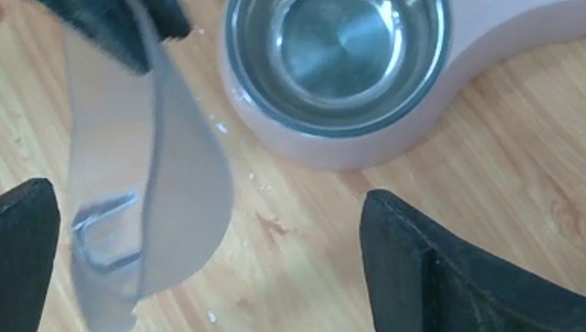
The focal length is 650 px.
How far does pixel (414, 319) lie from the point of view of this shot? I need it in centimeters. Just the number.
9.8
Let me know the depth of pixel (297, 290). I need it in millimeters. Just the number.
435
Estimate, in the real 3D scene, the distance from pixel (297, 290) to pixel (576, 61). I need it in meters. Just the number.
0.229
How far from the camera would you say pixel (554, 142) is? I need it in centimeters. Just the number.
42.4
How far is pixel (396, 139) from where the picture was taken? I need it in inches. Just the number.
15.9
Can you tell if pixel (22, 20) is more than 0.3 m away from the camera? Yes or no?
Yes.
